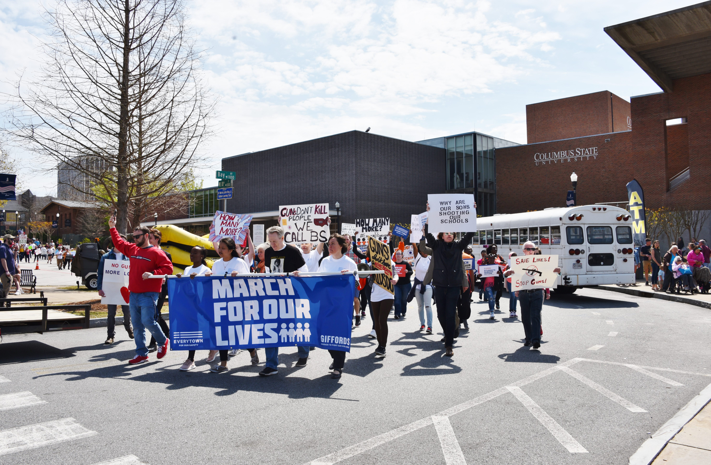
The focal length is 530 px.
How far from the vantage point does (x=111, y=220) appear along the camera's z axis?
7953 mm

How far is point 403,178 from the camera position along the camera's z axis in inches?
1837

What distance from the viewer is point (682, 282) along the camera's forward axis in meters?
19.1

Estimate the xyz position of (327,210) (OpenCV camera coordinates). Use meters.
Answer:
(-0.79, -0.61, 14.95)

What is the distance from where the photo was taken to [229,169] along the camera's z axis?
54156 mm

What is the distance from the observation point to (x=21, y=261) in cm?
5231

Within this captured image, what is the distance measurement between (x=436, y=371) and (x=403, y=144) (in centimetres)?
4099

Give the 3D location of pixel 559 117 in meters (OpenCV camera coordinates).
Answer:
(20.82, -11.80, 53.72)

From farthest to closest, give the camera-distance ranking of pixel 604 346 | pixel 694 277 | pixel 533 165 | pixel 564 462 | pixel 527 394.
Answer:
pixel 533 165, pixel 694 277, pixel 604 346, pixel 527 394, pixel 564 462

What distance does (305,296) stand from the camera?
7.03m

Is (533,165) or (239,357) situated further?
(533,165)

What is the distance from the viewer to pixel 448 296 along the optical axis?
8.37 meters

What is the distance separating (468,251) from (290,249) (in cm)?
727

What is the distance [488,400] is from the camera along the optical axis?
5.77 m

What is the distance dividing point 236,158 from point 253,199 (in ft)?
17.1

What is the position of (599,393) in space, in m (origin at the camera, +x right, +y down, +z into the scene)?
(2.82, 1.87, 6.09)

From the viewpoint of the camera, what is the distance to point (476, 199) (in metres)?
47.0

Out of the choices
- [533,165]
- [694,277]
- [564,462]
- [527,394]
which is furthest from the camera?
[533,165]

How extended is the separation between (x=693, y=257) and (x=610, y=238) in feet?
10.9

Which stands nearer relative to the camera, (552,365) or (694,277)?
(552,365)

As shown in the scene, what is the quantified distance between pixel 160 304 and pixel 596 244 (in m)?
13.5

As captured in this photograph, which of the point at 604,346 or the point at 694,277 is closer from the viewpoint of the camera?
the point at 604,346

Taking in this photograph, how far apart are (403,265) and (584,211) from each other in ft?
26.5
